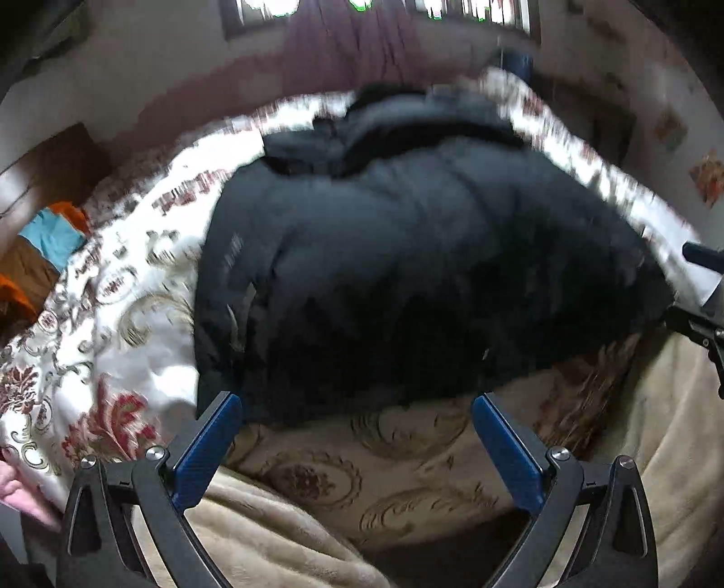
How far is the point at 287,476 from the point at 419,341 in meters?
0.139

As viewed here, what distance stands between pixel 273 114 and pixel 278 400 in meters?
0.975

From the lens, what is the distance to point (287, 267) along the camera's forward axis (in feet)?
0.614

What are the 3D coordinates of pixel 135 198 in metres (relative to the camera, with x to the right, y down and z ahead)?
(-0.632, -0.325, 0.555)

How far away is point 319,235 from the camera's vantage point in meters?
0.195

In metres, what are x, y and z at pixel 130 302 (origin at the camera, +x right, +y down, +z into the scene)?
(-0.230, -0.011, 0.213)

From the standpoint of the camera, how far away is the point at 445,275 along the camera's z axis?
0.174m

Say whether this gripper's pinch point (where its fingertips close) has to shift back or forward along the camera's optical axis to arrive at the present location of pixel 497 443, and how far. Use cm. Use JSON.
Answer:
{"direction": "back", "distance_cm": 4.5}

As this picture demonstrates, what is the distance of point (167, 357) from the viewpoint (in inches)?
8.27

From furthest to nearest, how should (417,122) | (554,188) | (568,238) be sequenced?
(417,122), (554,188), (568,238)

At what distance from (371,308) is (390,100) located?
1.368 feet

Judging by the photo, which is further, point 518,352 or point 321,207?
point 321,207

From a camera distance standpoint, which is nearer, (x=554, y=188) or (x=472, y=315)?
(x=472, y=315)

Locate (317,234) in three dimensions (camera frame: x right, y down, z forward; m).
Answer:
(-0.029, -0.057, 0.196)

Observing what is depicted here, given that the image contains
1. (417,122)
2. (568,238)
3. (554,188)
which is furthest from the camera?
(417,122)

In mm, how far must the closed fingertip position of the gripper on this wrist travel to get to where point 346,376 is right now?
46

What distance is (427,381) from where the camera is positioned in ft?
0.553

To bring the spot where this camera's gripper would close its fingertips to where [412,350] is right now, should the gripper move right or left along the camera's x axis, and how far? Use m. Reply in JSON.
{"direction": "right", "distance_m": 0.034}

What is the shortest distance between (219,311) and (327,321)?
3.49 inches

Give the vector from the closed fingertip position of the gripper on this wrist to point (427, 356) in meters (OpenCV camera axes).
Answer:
(0.044, -0.007, 0.039)

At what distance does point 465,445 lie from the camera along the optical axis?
0.181 m

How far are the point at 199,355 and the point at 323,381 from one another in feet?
0.332

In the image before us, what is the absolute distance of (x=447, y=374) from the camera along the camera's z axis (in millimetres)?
168

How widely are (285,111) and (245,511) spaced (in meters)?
1.028

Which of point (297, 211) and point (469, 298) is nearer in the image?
point (469, 298)

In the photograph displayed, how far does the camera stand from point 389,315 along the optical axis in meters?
0.173

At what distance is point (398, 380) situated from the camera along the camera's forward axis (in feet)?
0.565
